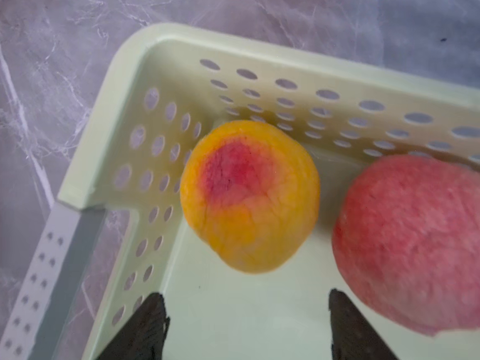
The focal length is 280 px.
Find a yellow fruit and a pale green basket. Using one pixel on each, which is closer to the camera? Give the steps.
Yellow fruit: pixel (251, 175), depth ≈ 11.2 cm
Pale green basket: pixel (248, 342), depth ≈ 14.9 cm
Comparison: 11.2 < 14.9
Closer: yellow fruit
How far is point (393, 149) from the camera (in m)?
0.128
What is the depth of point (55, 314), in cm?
9.1
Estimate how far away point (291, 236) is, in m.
0.114
